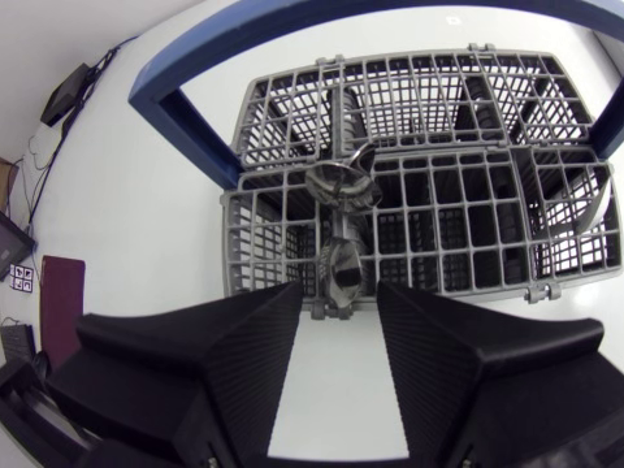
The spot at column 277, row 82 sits 6.9 in from the camera.
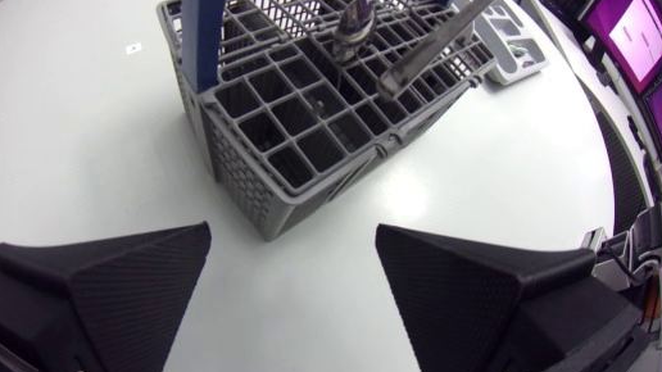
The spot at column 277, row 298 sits 8.1 in from the camera.
